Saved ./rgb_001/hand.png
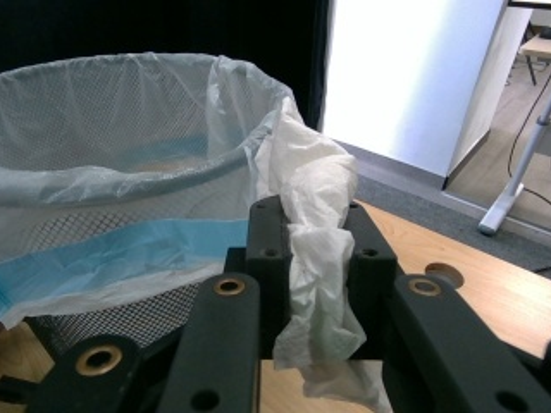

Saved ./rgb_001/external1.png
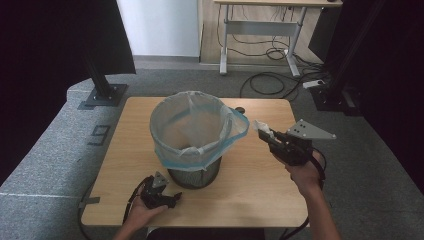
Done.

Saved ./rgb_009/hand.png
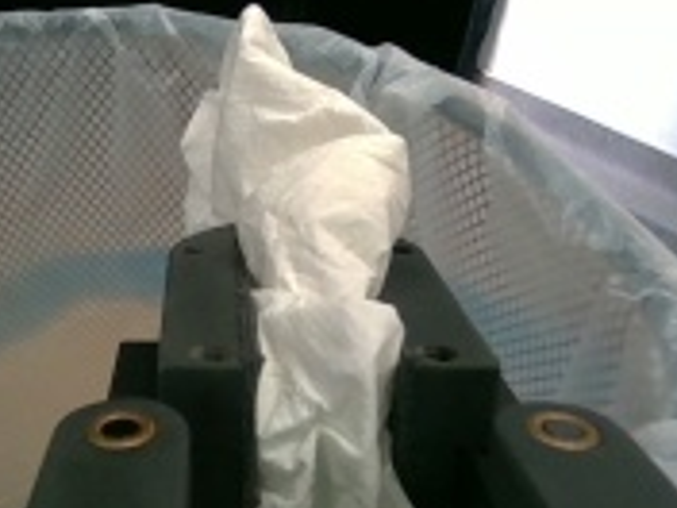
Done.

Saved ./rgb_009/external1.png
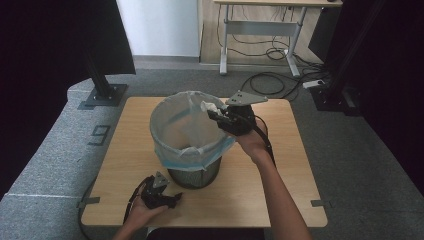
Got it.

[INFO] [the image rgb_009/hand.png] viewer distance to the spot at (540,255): 189 mm.
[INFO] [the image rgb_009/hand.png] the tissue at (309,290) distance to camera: 91 mm.
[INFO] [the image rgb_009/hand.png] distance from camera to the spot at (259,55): 126 mm.
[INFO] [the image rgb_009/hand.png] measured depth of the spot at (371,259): 97 mm.
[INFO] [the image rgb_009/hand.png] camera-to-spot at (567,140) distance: 1909 mm.
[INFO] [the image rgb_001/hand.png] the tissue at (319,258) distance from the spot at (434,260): 494 mm.
